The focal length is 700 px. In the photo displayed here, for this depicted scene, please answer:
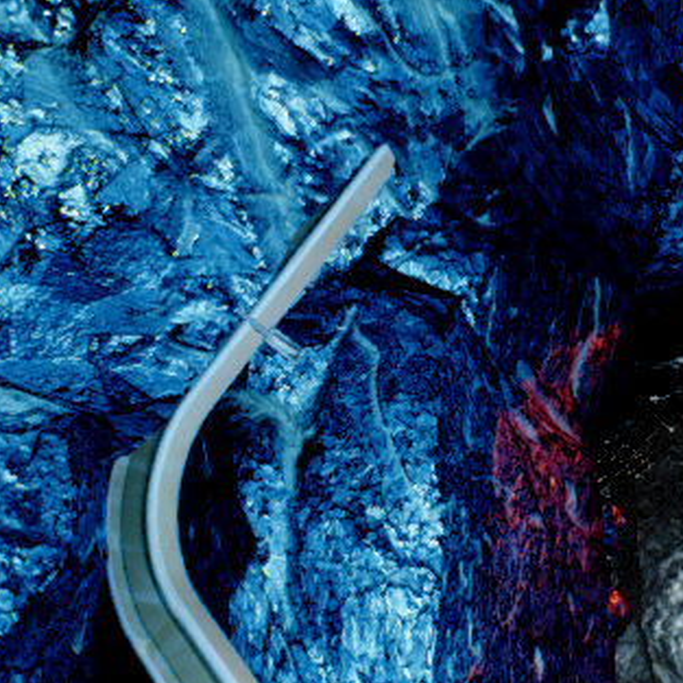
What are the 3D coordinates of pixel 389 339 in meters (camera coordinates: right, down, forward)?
(0.19, 0.00, 2.54)

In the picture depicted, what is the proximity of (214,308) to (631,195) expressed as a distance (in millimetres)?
1380

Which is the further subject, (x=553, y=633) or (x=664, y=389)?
(x=664, y=389)

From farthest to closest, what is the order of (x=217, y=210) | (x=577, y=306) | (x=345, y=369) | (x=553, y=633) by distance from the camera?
(x=577, y=306)
(x=553, y=633)
(x=345, y=369)
(x=217, y=210)

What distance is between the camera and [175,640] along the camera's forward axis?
2.11 metres

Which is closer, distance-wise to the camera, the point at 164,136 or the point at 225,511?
the point at 164,136

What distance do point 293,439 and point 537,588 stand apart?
45.3 inches

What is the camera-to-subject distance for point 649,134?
1857 millimetres

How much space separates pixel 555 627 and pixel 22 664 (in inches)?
74.1

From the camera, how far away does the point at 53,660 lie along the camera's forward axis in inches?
86.3

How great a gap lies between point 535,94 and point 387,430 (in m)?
1.22

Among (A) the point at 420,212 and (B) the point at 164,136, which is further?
(A) the point at 420,212

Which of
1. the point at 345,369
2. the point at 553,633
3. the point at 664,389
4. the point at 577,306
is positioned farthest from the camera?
the point at 664,389

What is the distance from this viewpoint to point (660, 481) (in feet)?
56.9

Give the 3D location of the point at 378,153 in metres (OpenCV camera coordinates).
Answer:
(0.14, -0.63, 2.40)

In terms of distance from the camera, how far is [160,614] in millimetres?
2165

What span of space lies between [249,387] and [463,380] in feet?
2.58

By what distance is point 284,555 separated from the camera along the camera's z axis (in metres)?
2.27

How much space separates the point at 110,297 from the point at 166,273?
18cm

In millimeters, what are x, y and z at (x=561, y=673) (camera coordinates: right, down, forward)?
(892, 1338, 2654)

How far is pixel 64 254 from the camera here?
79.5 inches

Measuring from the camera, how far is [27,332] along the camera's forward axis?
2016 millimetres

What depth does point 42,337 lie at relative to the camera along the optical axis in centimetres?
205
